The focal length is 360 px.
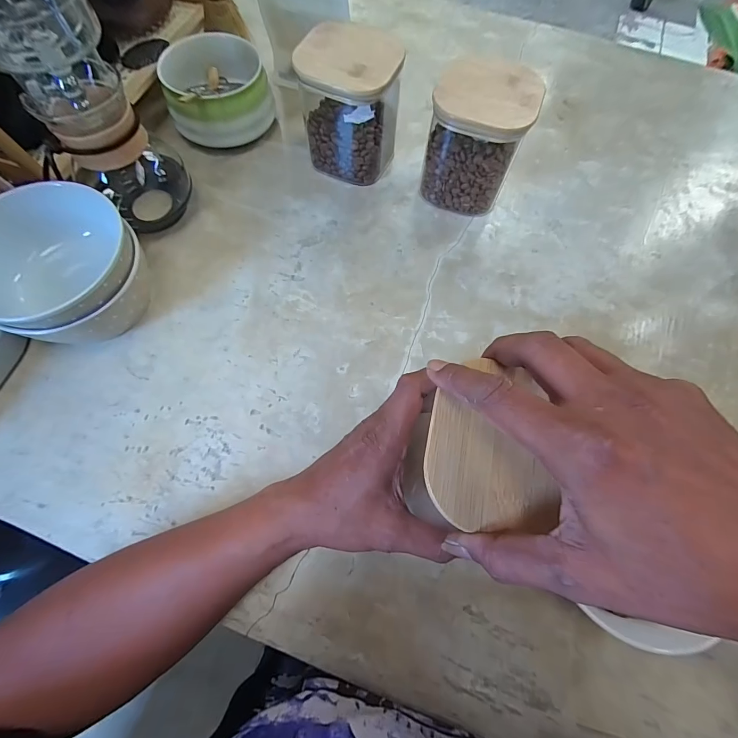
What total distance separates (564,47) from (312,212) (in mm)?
496

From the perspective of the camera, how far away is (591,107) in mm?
513

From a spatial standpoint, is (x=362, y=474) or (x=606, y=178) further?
(x=606, y=178)

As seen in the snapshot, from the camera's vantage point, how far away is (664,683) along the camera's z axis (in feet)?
0.89

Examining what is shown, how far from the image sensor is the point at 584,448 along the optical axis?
140mm

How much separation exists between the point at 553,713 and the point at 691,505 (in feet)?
0.82

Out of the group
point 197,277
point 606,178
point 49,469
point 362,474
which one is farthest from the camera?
point 606,178

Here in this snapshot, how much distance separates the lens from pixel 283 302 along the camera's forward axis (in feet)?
1.26

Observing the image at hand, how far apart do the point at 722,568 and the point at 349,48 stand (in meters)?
0.47

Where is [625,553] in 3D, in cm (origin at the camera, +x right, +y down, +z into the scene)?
(9.8, 7.0, 13.7)

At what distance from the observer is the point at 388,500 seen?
0.24m

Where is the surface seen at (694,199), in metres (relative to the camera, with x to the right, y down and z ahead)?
(0.421, -0.219, 0.466)

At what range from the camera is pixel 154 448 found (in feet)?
1.08

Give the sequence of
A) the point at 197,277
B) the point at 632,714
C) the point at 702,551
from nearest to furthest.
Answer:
the point at 702,551 → the point at 632,714 → the point at 197,277

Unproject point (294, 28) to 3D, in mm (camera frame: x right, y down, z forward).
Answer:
(-92, -420, 444)

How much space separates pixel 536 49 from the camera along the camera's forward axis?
55.2 centimetres

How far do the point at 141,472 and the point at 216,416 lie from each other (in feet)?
0.25

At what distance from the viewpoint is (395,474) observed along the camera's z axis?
23.7 cm

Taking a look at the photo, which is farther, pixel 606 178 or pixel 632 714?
pixel 606 178

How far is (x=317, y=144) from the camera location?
41.7 centimetres

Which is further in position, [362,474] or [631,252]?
[631,252]

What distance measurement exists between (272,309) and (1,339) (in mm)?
246

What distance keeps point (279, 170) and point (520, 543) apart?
468 mm
